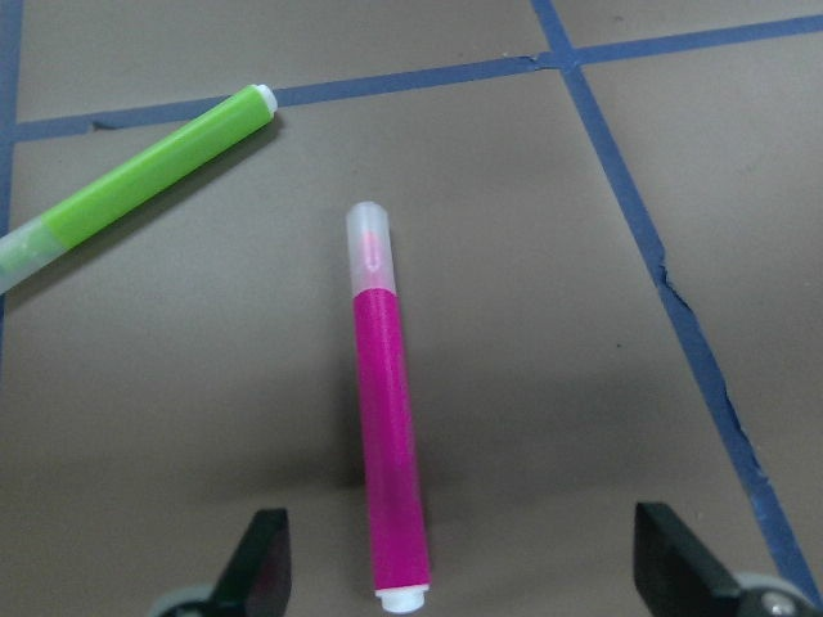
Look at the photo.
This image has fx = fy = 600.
- How much distance separates the camera from the purple pen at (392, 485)?
- The camera's distance to the purple pen comes out to 17.6 centimetres.
- Would you need to slide right to line up with the purple pen?
- No.
